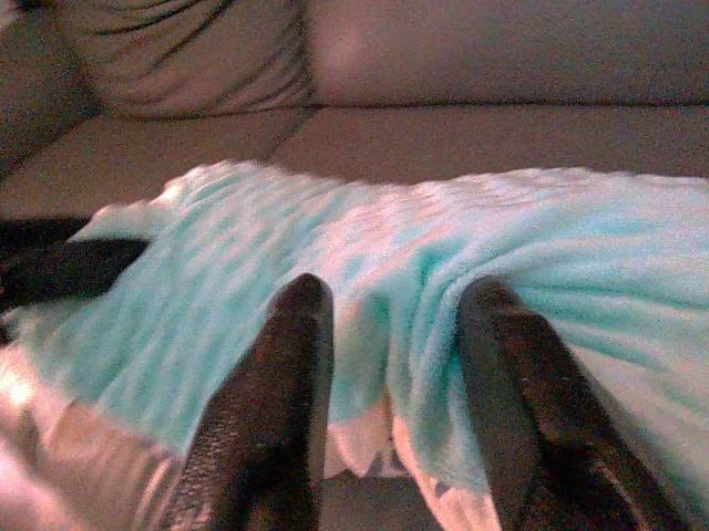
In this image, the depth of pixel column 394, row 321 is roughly 4.5 inches.
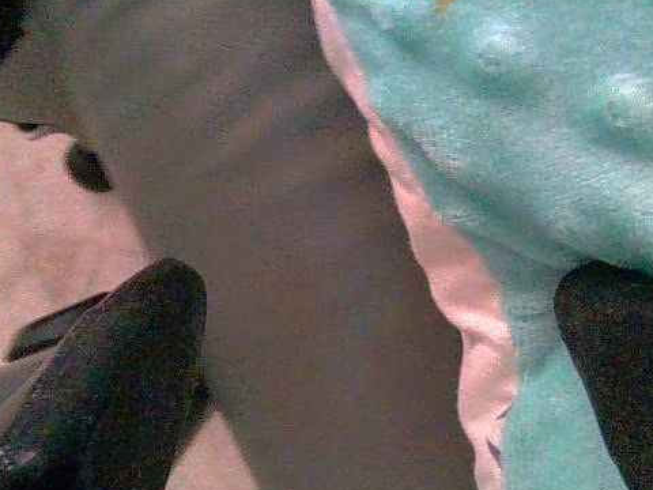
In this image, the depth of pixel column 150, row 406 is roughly 3.0 inches.
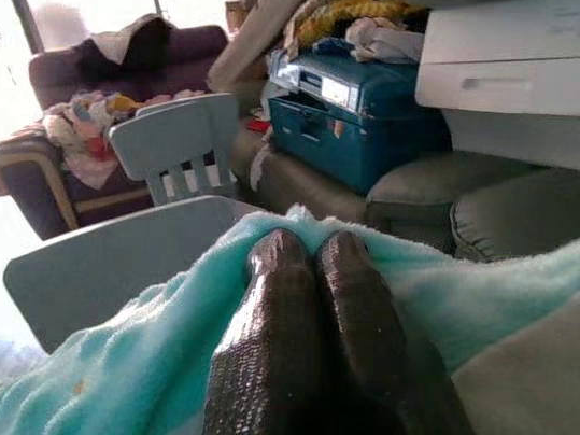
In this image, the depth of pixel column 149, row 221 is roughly 28.7 inches.
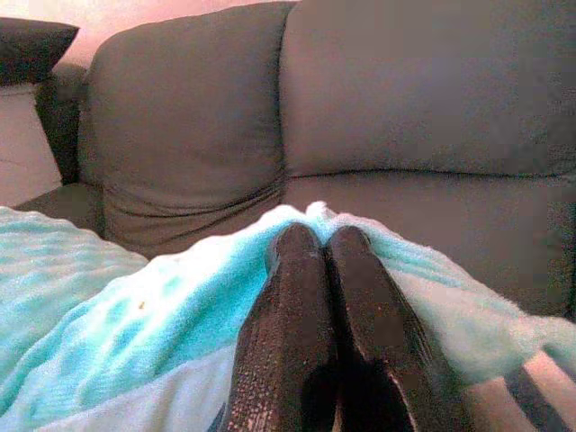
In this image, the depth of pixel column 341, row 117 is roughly 26.1 inches.
